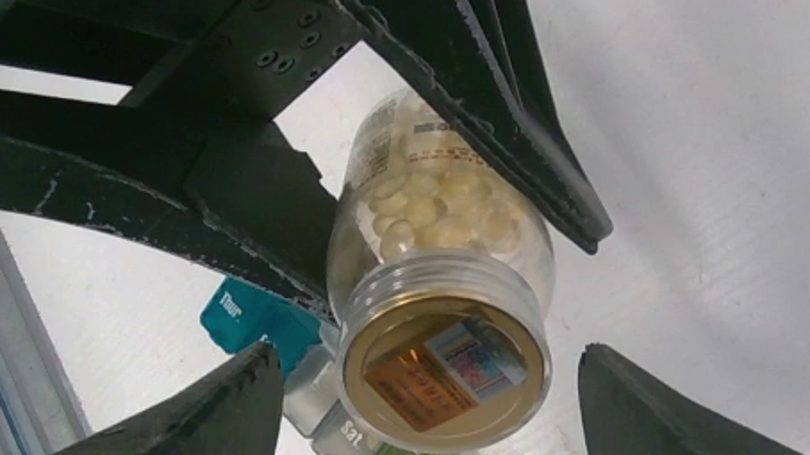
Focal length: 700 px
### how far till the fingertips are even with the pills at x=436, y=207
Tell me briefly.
Something like 0.7 inches.

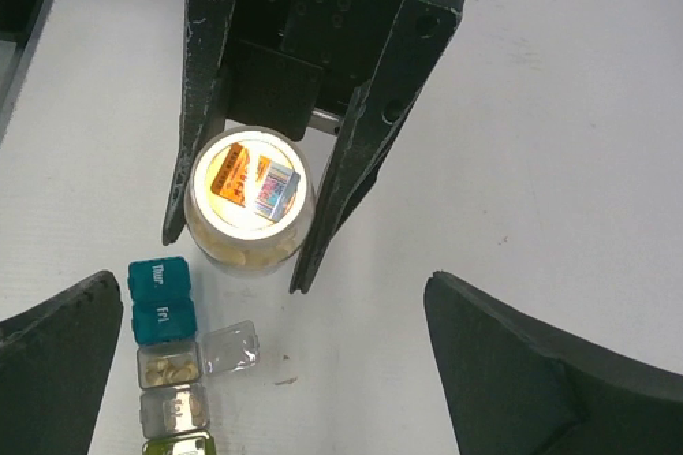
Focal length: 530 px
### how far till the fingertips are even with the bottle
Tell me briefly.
Something like 1.3 inches.

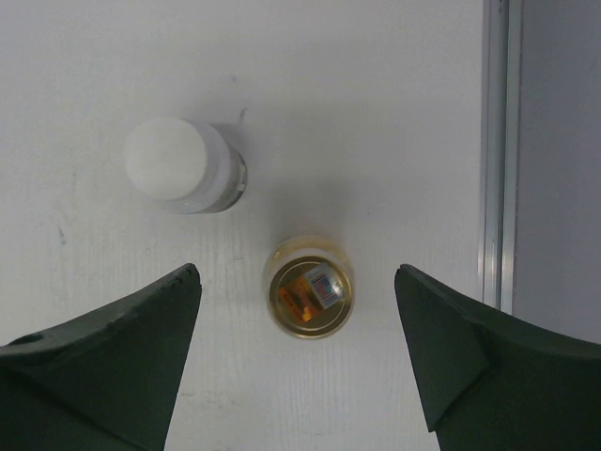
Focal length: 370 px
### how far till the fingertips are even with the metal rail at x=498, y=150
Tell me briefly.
Something like 4.9 inches.

